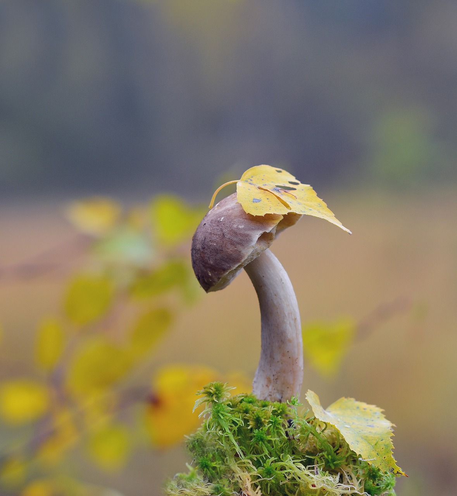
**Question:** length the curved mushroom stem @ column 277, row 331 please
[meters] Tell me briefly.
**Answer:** It's 0.057 m long.

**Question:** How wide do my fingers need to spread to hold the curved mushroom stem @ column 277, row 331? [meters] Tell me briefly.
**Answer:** 0.014 m, roughly.

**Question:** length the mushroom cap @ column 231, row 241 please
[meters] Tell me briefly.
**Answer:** I make the mushroom cap @ column 231, row 241 about 0.038 m.

